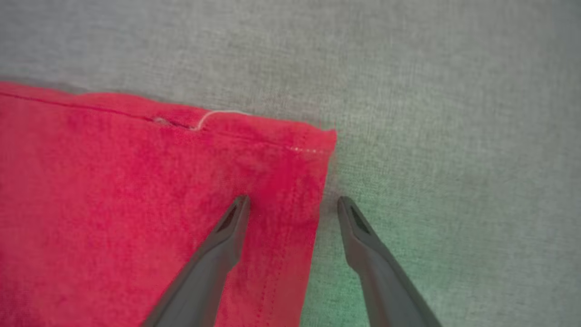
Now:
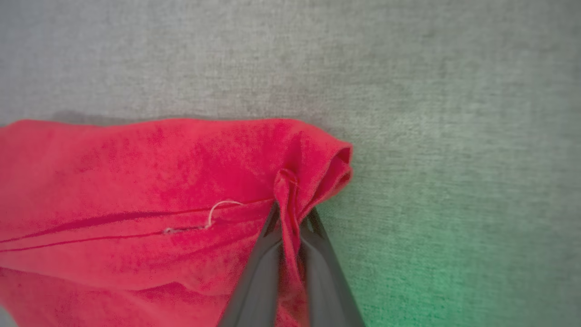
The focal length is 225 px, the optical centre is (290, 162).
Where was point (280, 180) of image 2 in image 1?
moved
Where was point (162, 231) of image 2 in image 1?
moved
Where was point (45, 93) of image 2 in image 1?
out of view
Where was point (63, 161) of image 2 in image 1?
out of view
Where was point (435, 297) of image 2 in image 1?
out of view
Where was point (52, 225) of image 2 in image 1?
out of view
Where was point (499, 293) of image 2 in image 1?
out of view
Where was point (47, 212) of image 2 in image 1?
out of view
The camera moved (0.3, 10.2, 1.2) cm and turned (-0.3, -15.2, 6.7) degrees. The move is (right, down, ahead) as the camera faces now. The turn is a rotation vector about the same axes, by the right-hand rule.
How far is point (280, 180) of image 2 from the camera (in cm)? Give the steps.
In image 1: it moved, so can't triangulate
Depth ≈ 8.3 cm
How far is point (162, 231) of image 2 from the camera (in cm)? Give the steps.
In image 1: it moved, so can't triangulate
Depth ≈ 9.9 cm
